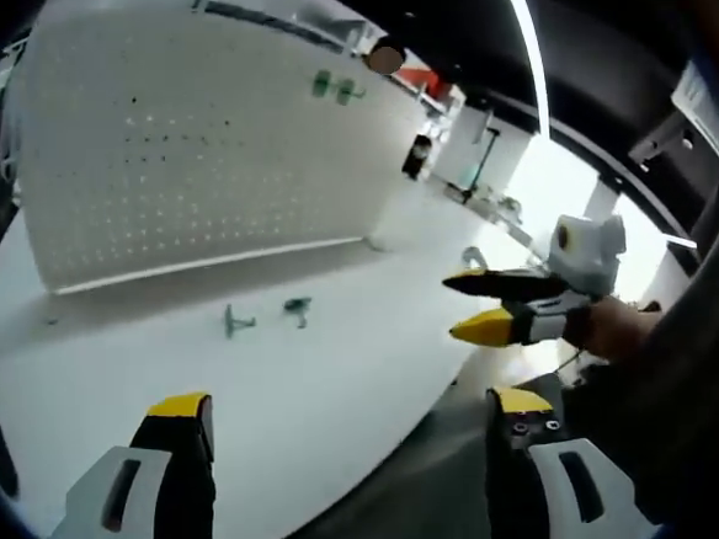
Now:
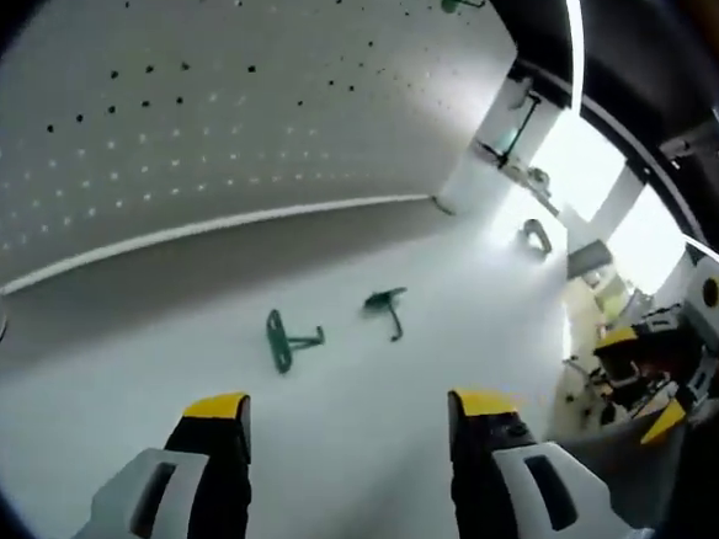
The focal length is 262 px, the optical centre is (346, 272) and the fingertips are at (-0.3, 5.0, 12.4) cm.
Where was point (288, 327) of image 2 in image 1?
[234, 313]
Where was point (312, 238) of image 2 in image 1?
[259, 270]
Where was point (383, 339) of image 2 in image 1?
[293, 326]
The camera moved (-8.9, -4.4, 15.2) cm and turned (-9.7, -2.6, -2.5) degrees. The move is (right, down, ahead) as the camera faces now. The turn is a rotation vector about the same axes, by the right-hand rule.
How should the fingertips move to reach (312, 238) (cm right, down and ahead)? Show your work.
Same point in image 1: (259, 270)
Lens distortion: too large to triangulate
Depth by eye: about 27.0 cm
Right of the camera = (x - centre x) * depth / focal length = (312 - 346) * 27.0 / 262 = -3.5 cm
Down from the camera = (y - centre y) * depth / focal length = (238 - 272) * 27.0 / 262 = -3.5 cm
From the fingertips = (right, down, depth) - fingertips = (-3.5, -3.5, 27.0) - (-0.3, 5.0, 12.4) = (-3.2, -8.5, 14.6) cm
Between the fingers? no
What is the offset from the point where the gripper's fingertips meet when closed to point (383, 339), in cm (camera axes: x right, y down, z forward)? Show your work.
Same point in image 1: (293, 326)
Lens distortion: small
Corrected for the turn = (293, 326) rotated by (9.7, 2.6, 2.5) degrees = (305, 279)
Parallax in x = 305 - 383 = -78 px
Pixels from centre = 305 - 346 = -41 px
Depth = (focal length * move right - pixels from centre * move ahead) / parallax = (262 * (-8.9) - (-41) * 15.2) / (-78) = (-2331.8 - (-623.2)) / (-78) = -1708.6 / (-78) = 21.9 cm
Right of the camera = (x - centre x) * depth / focal length = (383 - 346) * 21.9 / 262 = 3.1 cm
Down from the camera = (y - centre y) * depth / focal length = (339 - 272) * 21.9 / 262 = 5.6 cm
From the fingertips = (right, down, depth) - fingertips = (3.1, 5.6, 21.9) - (-0.3, 5.0, 12.4) = (3.4, 0.6, 9.5) cm
Between the fingers? no
